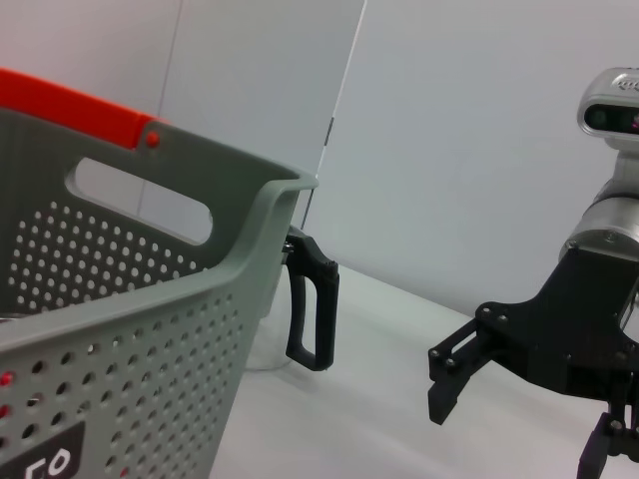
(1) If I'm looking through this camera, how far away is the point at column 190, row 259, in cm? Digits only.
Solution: 36
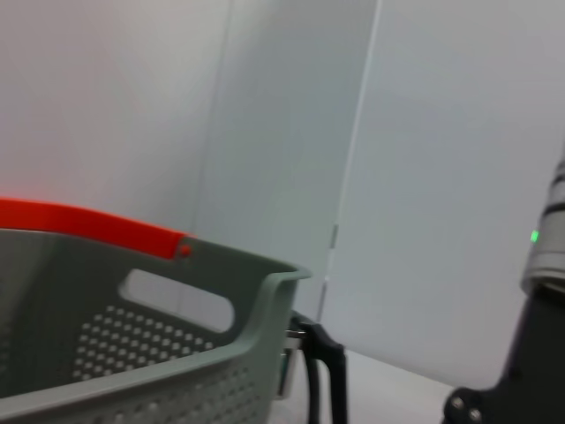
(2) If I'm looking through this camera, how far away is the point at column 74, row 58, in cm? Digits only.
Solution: 45
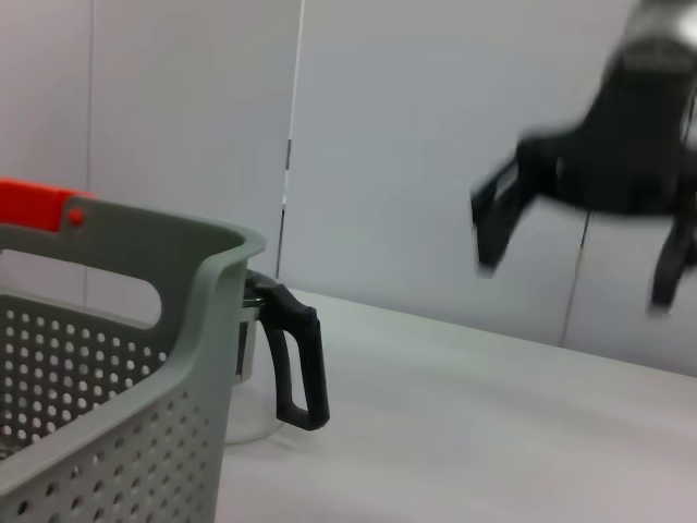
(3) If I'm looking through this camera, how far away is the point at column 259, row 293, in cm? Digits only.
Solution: 49
